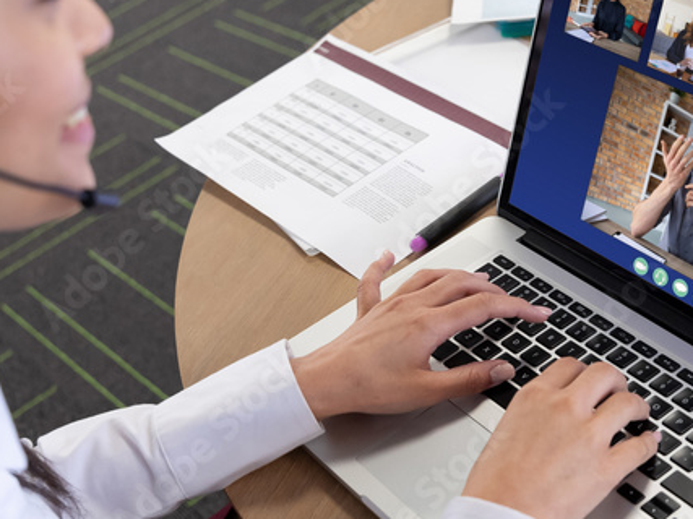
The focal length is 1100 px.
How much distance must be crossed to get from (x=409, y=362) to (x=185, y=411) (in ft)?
0.59

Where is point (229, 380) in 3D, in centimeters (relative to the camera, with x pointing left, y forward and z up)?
(9, 85, -9)

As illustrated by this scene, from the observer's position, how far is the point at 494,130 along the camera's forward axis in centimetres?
107

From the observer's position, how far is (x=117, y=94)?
2.50m

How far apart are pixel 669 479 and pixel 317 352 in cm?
27

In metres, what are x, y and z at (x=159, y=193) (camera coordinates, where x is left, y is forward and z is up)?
(0.39, 2.26, 0.14)

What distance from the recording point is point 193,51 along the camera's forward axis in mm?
2603

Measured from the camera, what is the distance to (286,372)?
32.9 inches

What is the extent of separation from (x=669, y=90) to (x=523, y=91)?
128mm

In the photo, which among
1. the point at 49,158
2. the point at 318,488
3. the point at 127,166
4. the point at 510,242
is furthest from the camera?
the point at 127,166

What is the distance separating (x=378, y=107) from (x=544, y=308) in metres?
0.33

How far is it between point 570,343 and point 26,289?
1488 millimetres

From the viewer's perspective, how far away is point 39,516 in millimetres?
708

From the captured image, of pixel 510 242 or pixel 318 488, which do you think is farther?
pixel 510 242

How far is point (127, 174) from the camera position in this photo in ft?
7.54

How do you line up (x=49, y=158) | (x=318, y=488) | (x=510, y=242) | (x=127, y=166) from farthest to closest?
(x=127, y=166) → (x=510, y=242) → (x=318, y=488) → (x=49, y=158)

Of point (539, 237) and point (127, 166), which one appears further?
point (127, 166)

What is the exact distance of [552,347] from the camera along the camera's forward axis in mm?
861

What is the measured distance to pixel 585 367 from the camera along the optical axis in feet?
2.71

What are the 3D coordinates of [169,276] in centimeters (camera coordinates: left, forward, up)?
(34, 209, -3)

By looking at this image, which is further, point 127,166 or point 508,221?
point 127,166

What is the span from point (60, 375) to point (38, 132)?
1365 mm

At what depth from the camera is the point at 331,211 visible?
1010 millimetres
